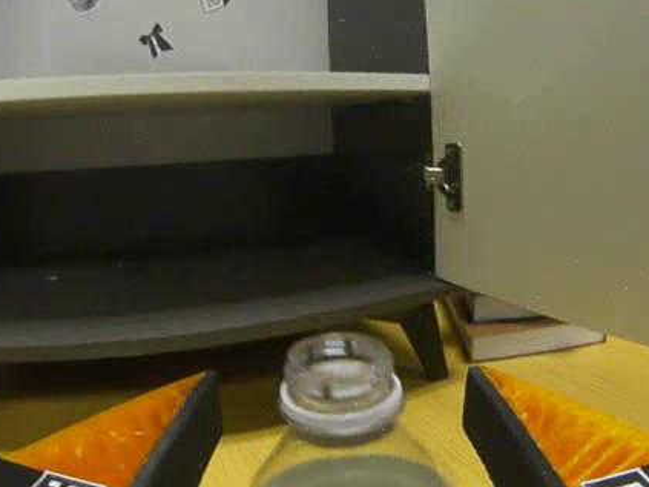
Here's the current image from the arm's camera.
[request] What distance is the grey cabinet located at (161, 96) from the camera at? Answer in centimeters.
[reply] The grey cabinet located at (161, 96) sits about 32.8 centimeters away.
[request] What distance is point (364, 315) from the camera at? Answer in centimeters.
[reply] Point (364, 315) sits about 40.0 centimeters away.
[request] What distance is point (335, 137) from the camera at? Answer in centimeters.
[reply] Point (335, 137) sits about 62.1 centimeters away.
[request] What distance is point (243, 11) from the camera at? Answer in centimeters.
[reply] Point (243, 11) sits about 56.2 centimeters away.
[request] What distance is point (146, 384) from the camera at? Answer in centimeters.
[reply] Point (146, 384) sits about 46.5 centimeters away.
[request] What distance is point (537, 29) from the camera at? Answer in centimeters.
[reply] Point (537, 29) sits about 27.5 centimeters away.
